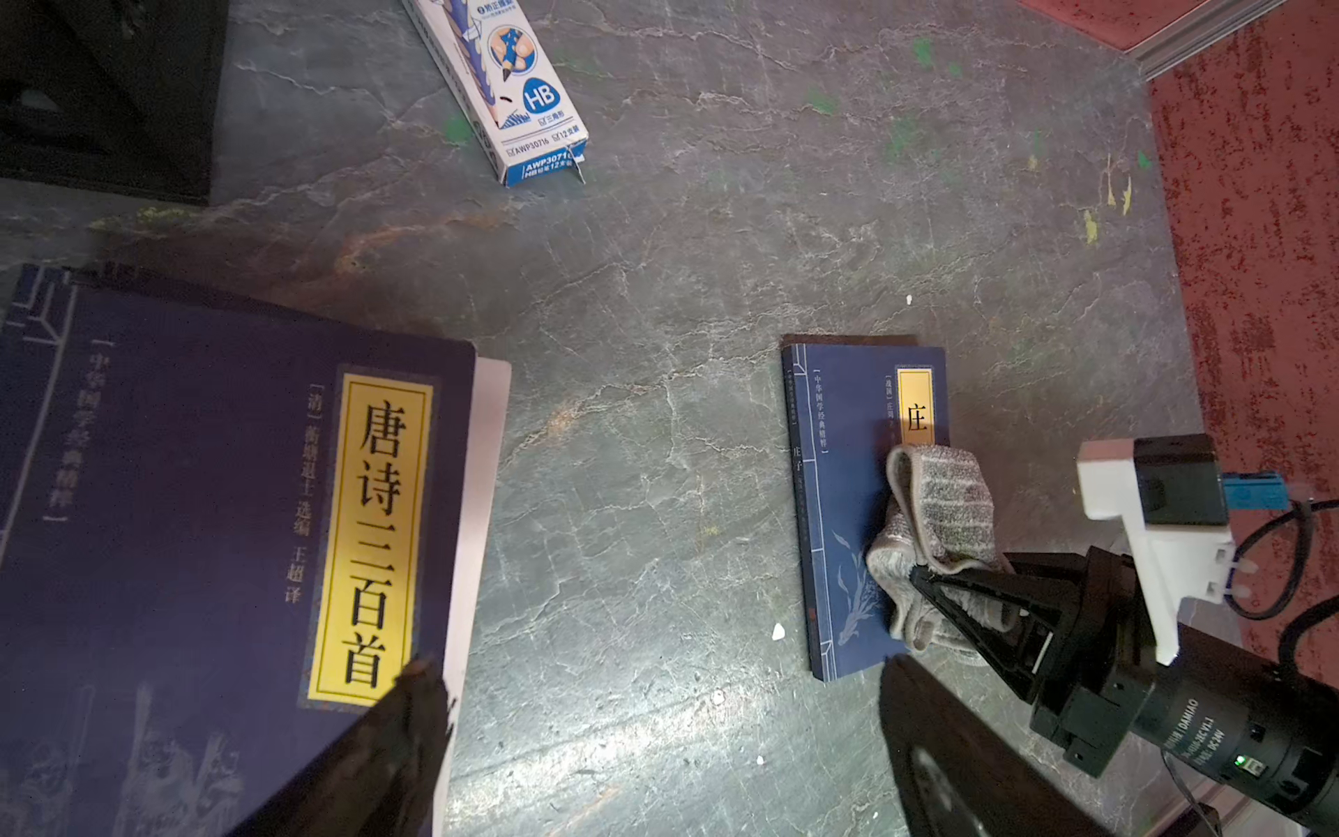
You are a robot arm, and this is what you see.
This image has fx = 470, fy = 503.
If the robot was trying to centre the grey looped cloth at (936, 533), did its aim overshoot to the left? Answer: yes
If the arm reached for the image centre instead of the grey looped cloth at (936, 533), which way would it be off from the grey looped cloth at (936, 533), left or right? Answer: left
